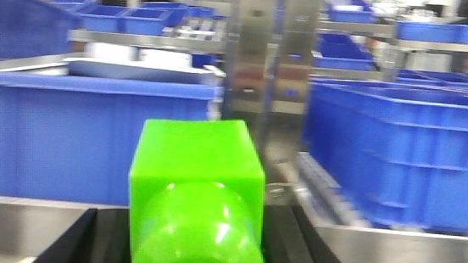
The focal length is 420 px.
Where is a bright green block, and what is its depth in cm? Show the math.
Location: (197, 210)
Opposite edges: (130, 228), (262, 228)
Size in the image = 262 − 130 = 132 px
Real size ≈ 2.9 cm
Distance = focal length × real size / size in the image = 420 × 2.9 / 132 = 9.2 cm
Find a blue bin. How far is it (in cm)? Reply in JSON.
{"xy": [69, 134], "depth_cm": 49.2}
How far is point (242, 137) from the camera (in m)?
0.11
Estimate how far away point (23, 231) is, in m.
0.47
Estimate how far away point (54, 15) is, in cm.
119.2
